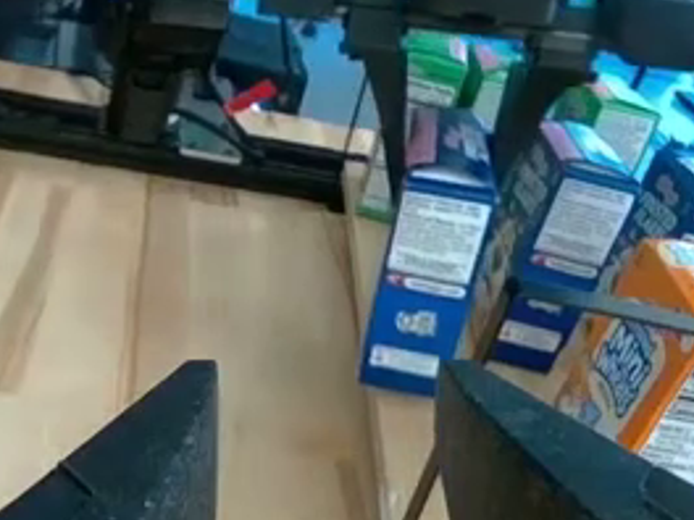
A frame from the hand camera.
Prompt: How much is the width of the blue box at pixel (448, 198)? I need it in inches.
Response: About 1.5 inches across.

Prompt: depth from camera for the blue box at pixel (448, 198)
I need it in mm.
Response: About 364 millimetres.

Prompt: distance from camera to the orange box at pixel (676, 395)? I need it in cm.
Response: About 32.6 centimetres from the camera.

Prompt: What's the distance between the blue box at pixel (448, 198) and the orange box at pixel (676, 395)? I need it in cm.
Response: Approximately 11.7 centimetres.

